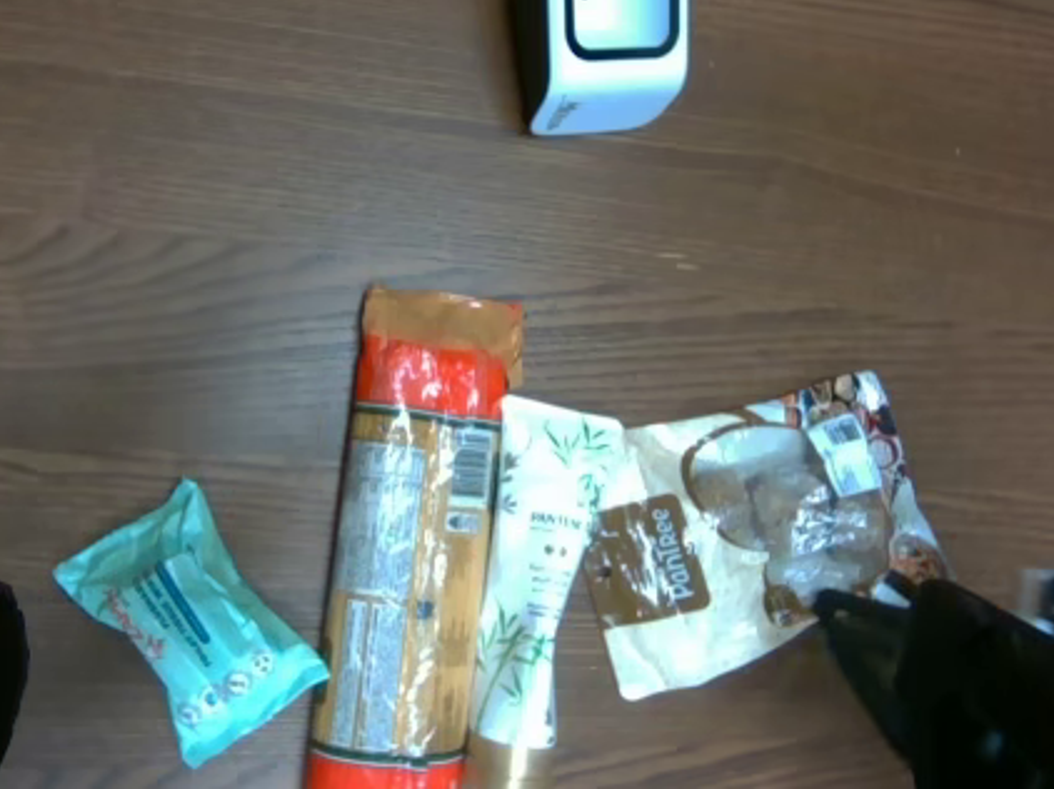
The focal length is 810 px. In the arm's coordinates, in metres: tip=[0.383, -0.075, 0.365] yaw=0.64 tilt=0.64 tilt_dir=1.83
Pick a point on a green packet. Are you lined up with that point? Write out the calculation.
Green packet: pixel (156, 585)
Where the gripper would land if lowered straight down: (256, 484)
Gap right in the image ≈ -0.049 m
Gap up in the image ≈ -0.049 m
Image right, in the arm's axes = (cos(yaw), sin(yaw)) = (cos(0.64), sin(0.64)) = (0.802, 0.597)
Image up, in the arm's axes = (-sin(yaw), cos(yaw)) = (-0.597, 0.802)
Move = gap right * image right + gap up * image up = -0.049 * (0.802, 0.597) + (-0.049) * (-0.597, 0.802) = (-0.010, -0.069) m
Goal = tip + move = (0.383, -0.075) + (-0.010, -0.069) = (0.373, -0.144) m
Distance to move = sqrt((-0.010)^2 + (-0.069)^2) = 0.070 m
Lined up (within 0.02 m)? 0.070 >= 0.02, so no
